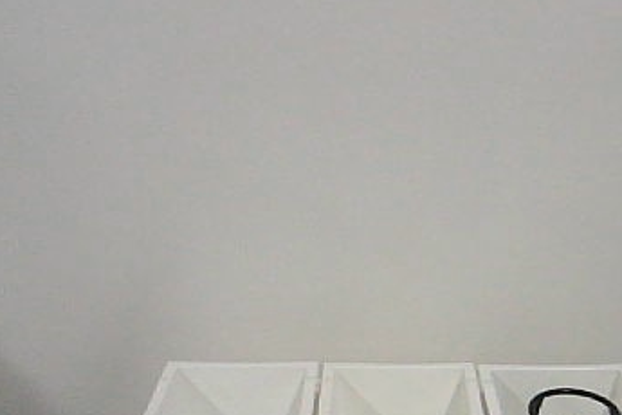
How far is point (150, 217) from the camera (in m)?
0.898
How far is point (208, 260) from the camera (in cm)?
91.9
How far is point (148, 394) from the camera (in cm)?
97.8
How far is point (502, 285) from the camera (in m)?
0.936
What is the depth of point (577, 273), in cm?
92.7
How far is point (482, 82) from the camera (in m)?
0.851
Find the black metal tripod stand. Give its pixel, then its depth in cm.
(534, 410), 89.8 cm
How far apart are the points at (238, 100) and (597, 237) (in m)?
0.384
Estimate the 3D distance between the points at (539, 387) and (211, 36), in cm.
46.3
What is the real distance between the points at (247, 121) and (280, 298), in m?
0.186
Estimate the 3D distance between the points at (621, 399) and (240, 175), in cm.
43.7
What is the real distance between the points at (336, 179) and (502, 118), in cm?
17.4
